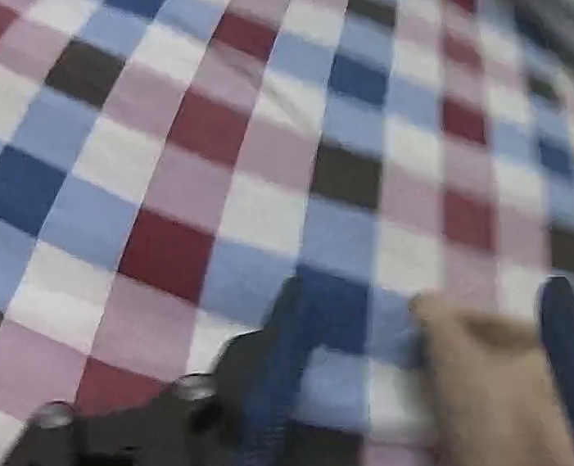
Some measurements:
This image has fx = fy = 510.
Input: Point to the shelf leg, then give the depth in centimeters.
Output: I can't answer that: there isn't a shelf leg in the photo.
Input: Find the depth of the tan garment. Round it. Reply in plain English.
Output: Somewhere near 12 centimeters.
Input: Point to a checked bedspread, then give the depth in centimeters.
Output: column 106, row 117, 16 centimeters
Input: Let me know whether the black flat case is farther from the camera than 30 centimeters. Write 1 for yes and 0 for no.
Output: The camera can't see the black flat case from here.
